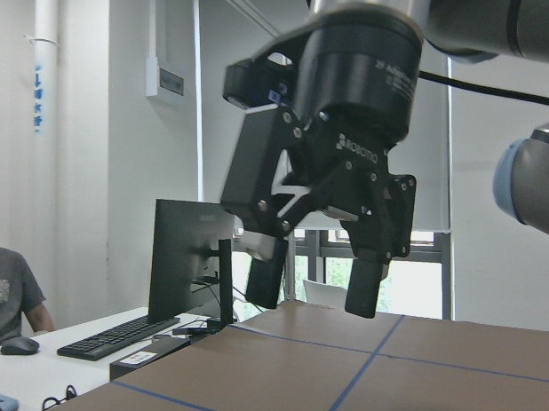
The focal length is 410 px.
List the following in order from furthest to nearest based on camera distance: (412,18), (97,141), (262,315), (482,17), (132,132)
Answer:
(132,132) > (97,141) > (262,315) > (482,17) > (412,18)

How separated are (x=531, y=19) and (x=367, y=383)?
0.66m

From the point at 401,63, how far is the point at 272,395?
0.62 m

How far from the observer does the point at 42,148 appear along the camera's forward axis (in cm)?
228.4

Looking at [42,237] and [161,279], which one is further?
[42,237]

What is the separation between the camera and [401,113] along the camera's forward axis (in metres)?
0.23

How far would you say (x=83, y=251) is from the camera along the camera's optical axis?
7.493ft

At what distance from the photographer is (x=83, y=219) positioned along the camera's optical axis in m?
2.29

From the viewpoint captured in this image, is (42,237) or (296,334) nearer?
(296,334)

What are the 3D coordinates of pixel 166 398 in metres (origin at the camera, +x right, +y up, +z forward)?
(-0.180, -0.321, 0.685)

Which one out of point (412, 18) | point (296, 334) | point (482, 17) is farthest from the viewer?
point (296, 334)

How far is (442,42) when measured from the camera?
32.4 centimetres

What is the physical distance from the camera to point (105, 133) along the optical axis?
2250 mm

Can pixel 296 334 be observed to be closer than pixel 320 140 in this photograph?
No

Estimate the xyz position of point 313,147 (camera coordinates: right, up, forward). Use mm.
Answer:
(20, 31, 218)

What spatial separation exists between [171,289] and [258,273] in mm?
977

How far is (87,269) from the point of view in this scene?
2275 mm

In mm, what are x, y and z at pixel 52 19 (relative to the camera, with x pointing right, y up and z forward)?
(-1262, 1063, 2326)

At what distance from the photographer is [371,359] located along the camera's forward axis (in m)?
0.88

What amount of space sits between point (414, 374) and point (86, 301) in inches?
77.89

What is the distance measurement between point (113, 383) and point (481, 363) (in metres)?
0.73

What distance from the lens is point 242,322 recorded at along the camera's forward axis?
1.14 metres

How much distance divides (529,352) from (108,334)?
3.740 feet
